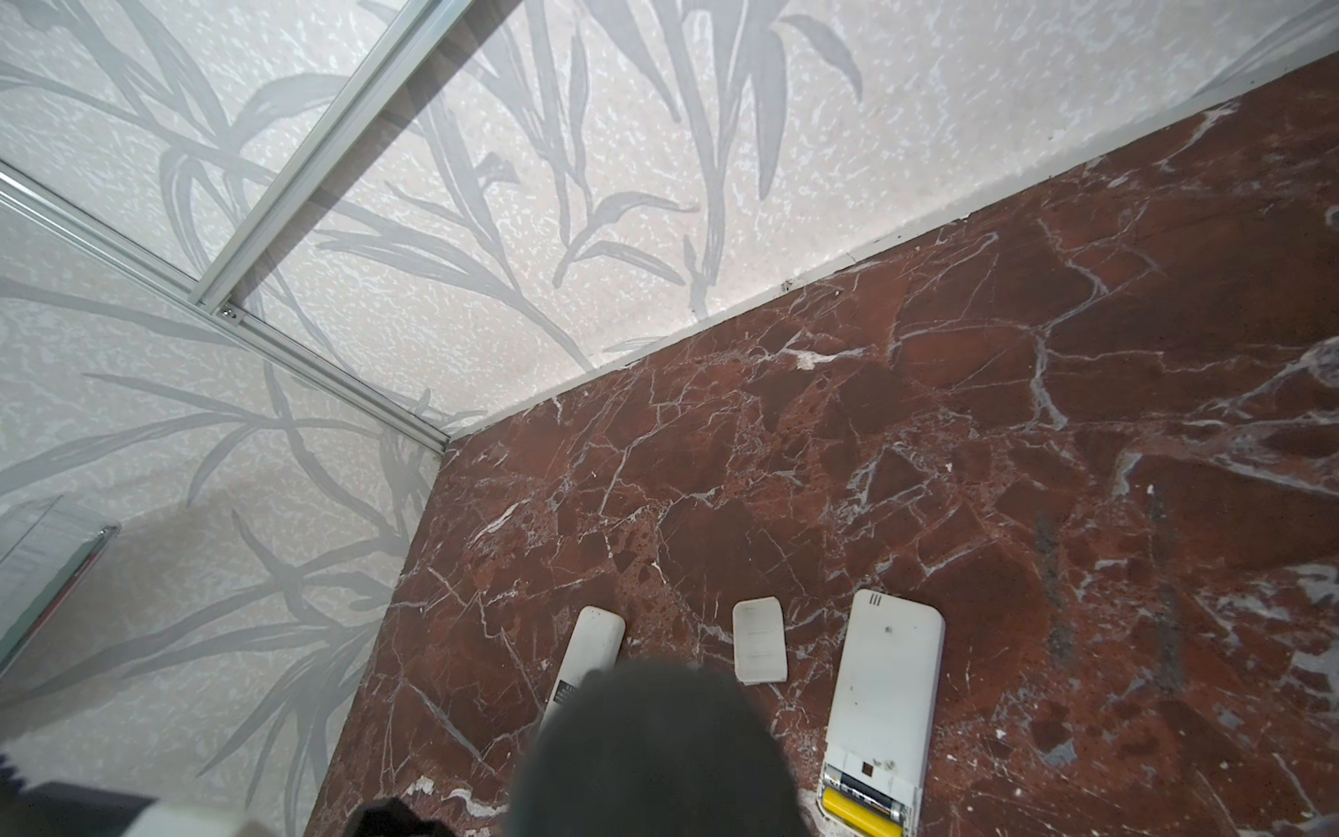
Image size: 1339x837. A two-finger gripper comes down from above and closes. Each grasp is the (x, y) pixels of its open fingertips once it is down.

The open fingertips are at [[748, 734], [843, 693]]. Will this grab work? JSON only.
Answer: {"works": false, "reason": "misses"}

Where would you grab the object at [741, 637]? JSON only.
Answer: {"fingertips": [[755, 697], [769, 586]]}

